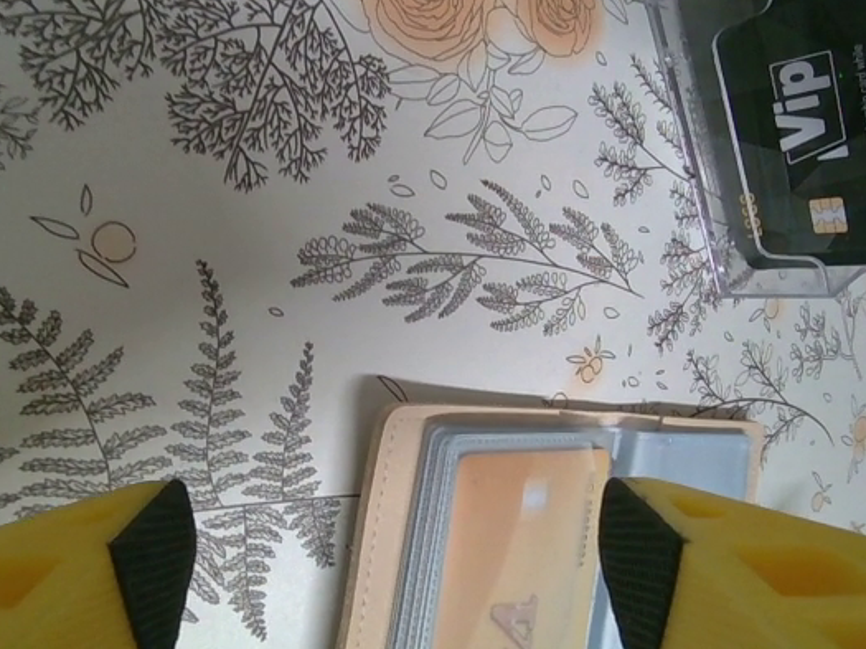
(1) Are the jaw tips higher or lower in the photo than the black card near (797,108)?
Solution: The jaw tips are lower in the photo.
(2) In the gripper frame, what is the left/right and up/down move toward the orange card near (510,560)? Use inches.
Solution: Aligning the claw with the orange card near (510,560) in gripper coordinates takes 1.1 in to the right and 2.2 in down.
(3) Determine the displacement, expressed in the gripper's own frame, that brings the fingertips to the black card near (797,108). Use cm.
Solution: The fingertips will meet the black card near (797,108) after a gripper-frame move of 11.4 cm to the right, 3.6 cm up and 11.2 cm forward.
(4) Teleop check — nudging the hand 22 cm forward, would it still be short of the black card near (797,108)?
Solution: No.
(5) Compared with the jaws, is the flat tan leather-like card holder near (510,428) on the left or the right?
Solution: My answer: right.
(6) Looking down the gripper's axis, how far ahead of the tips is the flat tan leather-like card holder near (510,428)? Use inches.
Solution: 2.1 in along the approach axis.
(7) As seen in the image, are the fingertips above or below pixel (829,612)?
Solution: In the image, the fingertips are above pixel (829,612).
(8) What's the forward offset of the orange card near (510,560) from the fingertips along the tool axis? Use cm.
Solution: I'd say 3.9 cm.
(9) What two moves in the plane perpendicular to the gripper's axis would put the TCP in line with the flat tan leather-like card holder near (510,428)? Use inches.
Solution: Go 1.1 in to the right and 1.1 in down.
